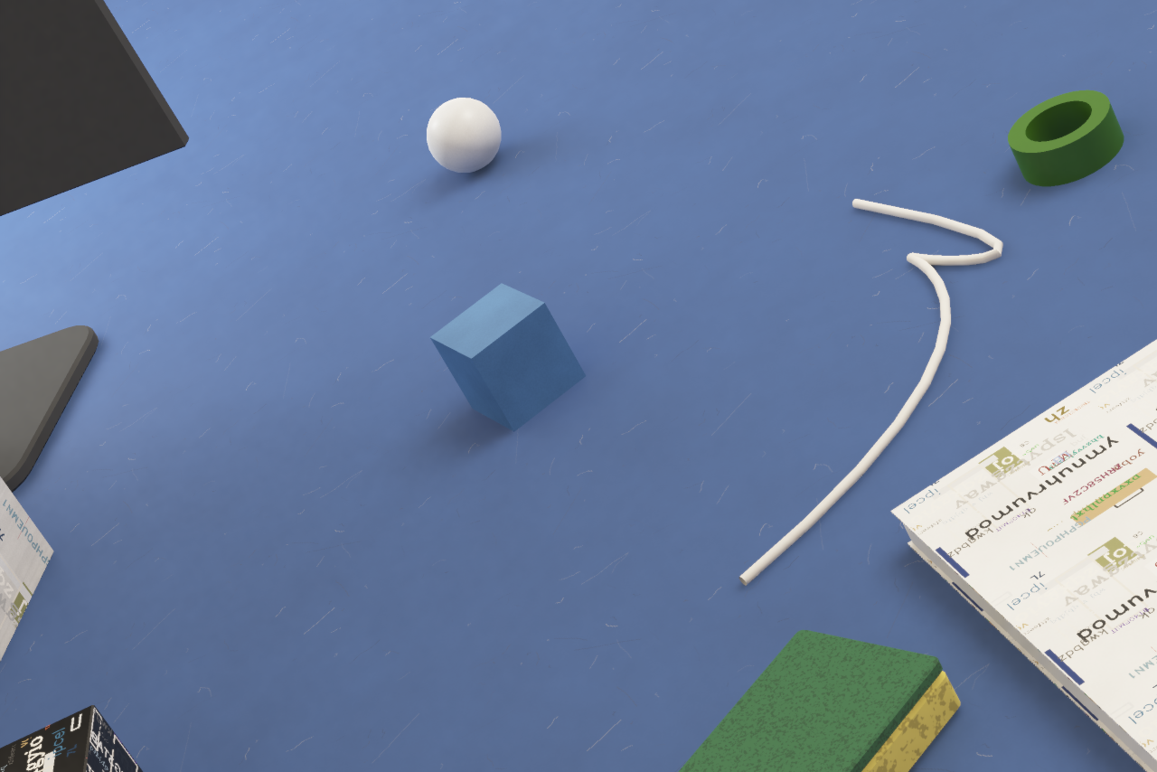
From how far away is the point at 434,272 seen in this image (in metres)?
1.43

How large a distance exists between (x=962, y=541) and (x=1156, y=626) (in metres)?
0.11

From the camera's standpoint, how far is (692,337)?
4.075ft

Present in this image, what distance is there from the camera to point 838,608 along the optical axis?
1018 mm

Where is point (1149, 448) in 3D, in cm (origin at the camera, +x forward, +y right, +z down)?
(97.9, 21.2, 2.3)

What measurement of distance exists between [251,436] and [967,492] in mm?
484

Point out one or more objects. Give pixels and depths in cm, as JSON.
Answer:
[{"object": "ball", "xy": [464, 135], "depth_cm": 148.7}]

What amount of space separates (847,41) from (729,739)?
0.58m

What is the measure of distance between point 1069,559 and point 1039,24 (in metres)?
0.47

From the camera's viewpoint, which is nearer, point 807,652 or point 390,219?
point 807,652

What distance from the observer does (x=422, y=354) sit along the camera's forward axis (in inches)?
53.44

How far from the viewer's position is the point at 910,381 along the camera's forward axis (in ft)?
3.69

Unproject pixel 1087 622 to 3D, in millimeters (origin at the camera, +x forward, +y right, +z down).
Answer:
(914, 177, 82)

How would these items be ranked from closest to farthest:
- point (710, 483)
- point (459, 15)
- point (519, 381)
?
1. point (710, 483)
2. point (519, 381)
3. point (459, 15)

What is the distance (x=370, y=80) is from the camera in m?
1.71

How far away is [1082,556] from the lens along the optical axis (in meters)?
0.94

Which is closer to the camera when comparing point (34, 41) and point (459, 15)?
point (34, 41)

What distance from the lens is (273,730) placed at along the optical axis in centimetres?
113.3
